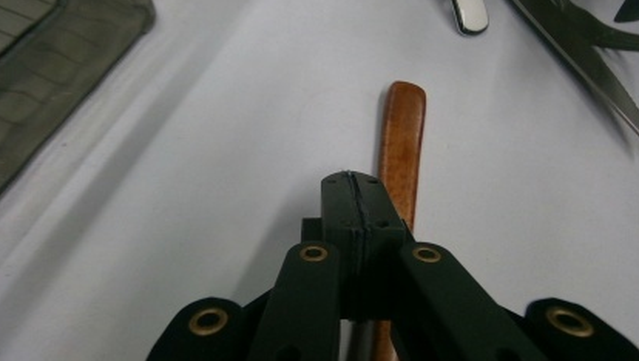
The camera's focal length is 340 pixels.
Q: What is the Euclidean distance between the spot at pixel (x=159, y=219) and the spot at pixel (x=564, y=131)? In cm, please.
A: 17 centimetres.
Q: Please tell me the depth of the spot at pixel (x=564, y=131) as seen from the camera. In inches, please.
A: 6 inches.
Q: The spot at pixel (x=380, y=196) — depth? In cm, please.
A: 9 centimetres.
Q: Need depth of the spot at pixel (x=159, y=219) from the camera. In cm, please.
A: 11 centimetres.
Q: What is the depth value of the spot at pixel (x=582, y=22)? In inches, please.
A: 7 inches.
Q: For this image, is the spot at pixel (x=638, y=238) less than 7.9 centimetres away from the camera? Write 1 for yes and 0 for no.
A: 0
